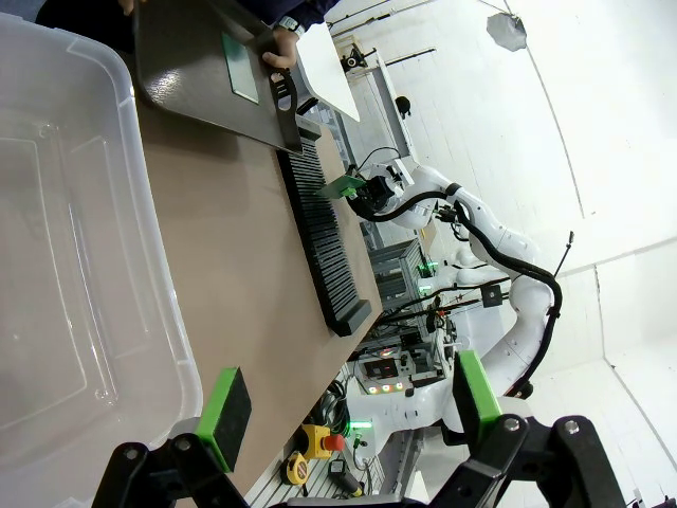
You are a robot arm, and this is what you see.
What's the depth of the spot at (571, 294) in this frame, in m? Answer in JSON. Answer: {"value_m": 4.01}
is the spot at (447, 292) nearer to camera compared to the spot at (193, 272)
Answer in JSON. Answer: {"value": false}
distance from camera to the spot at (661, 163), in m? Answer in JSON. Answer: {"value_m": 3.24}
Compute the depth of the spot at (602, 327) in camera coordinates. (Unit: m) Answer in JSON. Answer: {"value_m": 3.94}
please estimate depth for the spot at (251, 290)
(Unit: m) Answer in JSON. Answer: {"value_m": 0.57}
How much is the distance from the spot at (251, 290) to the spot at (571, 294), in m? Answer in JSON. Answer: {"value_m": 4.53}
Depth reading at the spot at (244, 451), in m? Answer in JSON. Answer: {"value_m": 0.45}
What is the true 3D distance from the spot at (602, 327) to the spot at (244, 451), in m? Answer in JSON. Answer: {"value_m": 4.92}
